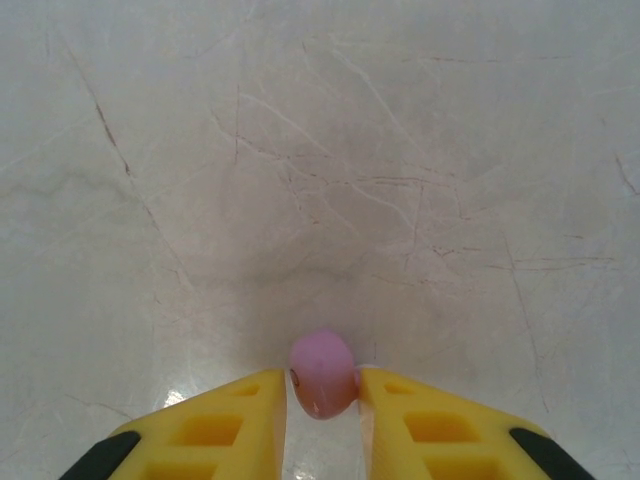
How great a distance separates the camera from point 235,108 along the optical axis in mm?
91

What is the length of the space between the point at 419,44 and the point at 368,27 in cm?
1.2

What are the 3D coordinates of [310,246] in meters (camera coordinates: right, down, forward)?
(-0.001, 0.001, 0.096)

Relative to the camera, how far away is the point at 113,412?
106 millimetres

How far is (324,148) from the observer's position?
92 mm

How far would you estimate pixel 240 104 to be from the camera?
91 millimetres

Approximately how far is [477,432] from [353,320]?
4.1 centimetres

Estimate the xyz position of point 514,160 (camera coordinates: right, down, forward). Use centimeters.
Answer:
(4.6, -1.9, 9.0)

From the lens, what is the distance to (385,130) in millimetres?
90

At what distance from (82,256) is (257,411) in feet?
0.206

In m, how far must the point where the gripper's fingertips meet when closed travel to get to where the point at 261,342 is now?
0.020

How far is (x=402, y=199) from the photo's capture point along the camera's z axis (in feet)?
0.305

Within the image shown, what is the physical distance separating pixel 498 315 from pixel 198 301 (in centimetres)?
7.5

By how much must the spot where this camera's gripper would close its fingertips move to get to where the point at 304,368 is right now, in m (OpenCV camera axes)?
(-0.004, -0.004, 0.002)

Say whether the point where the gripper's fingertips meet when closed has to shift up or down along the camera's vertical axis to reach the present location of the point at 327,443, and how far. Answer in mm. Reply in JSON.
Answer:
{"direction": "down", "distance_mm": 19}

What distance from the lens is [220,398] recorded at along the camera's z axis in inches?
2.96

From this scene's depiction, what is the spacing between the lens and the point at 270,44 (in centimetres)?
8.8

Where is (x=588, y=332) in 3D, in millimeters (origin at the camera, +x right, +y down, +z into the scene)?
(68, 23, 97)

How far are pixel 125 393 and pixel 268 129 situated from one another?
0.080 meters

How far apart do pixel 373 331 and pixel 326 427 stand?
0.030 meters

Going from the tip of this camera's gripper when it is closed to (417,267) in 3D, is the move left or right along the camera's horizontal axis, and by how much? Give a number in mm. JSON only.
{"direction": "right", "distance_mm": 23}

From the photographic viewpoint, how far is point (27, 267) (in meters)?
0.100
